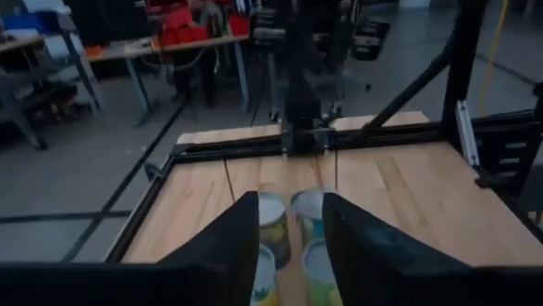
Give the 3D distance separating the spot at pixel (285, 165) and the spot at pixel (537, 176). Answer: about 0.673 meters
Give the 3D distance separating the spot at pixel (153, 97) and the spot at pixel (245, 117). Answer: about 1.831 meters
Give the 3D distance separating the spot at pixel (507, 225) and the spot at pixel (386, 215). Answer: about 0.200 meters
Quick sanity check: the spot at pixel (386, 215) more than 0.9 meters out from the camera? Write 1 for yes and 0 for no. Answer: 0
